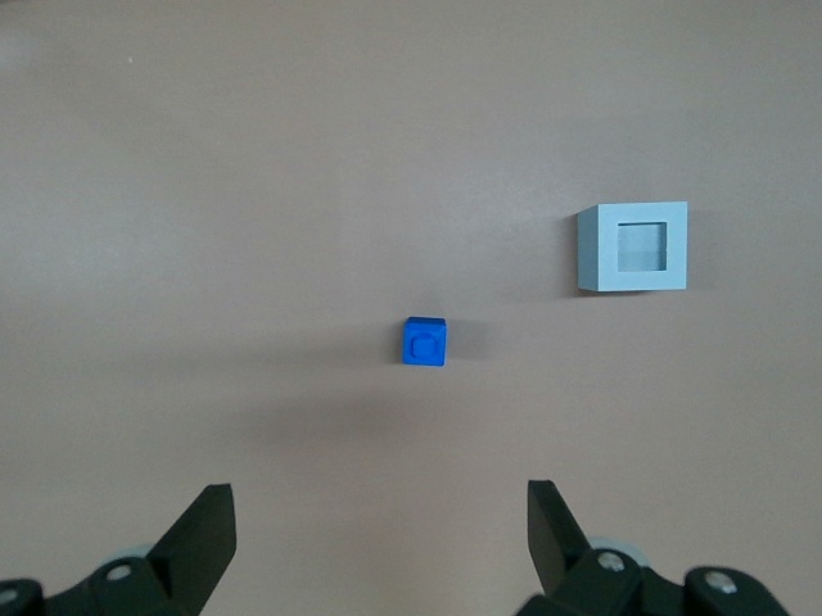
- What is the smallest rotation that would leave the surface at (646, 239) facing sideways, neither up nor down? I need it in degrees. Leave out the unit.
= 87
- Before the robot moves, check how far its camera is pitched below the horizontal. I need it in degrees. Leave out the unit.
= 84
